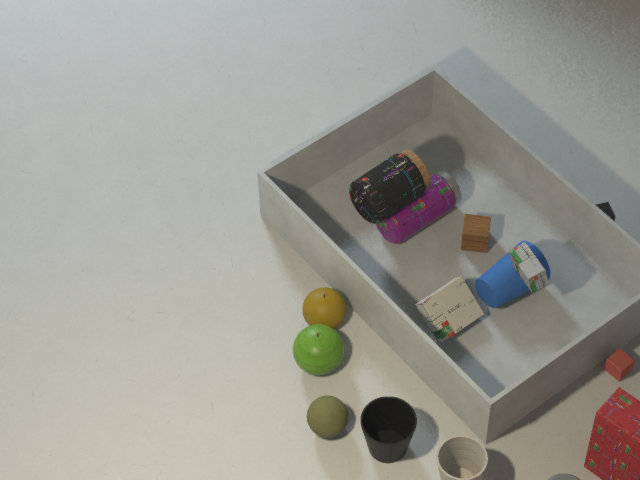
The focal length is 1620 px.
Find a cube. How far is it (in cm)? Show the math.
Position in the image: (619, 364)
Opposite edges: (610, 373), (628, 355)
Apparent size = sqrt((628 - 610)^2 + (373 - 355)^2) = 25 px
Actual size: about 4.2 cm
Depth = focal length * actual size / apparent size = 1620 * 4.2 / 25 = 272.2 cm
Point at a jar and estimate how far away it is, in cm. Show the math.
Position in the image: (422, 209)
Opposite edges: (387, 240), (454, 181)
Apparent size = sqrt((454 - 387)^2 + (240 - 181)^2) = 89 px
Actual size: about 15.9 cm
Depth = focal length * actual size / apparent size = 1620 * 15.9 / 89 = 289.4 cm
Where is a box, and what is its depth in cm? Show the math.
Position in the image: (529, 267)
Opposite edges: (515, 247), (543, 287)
Apparent size = sqrt((543 - 515)^2 + (287 - 247)^2) = 49 px
Actual size: about 8.1 cm
Depth = focal length * actual size / apparent size = 1620 * 8.1 / 49 = 267.8 cm
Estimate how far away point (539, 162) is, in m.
2.780
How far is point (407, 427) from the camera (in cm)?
255.6
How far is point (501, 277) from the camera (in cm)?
268.6
